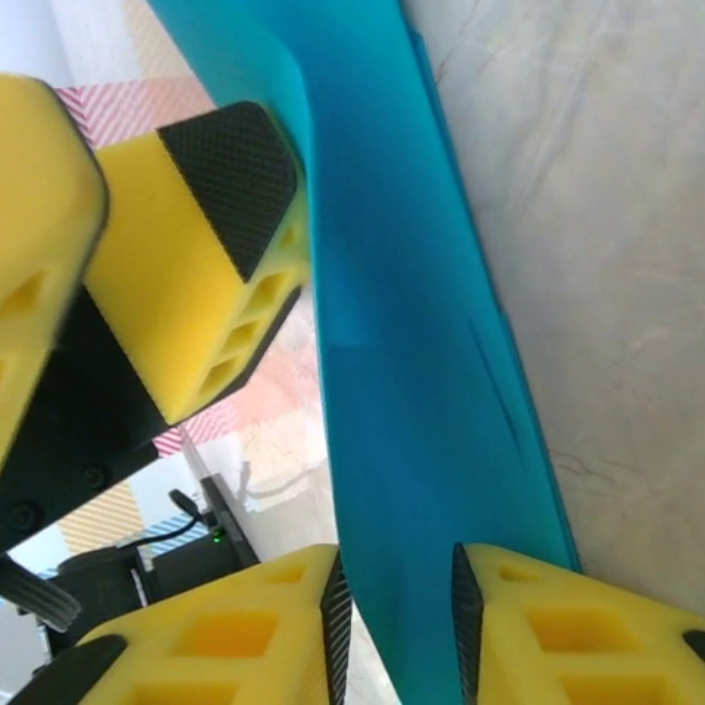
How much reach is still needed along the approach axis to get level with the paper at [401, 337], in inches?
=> I'd say 0.6 in.
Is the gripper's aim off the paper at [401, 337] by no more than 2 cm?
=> no
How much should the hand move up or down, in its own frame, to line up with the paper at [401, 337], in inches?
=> Move 1.3 in up.
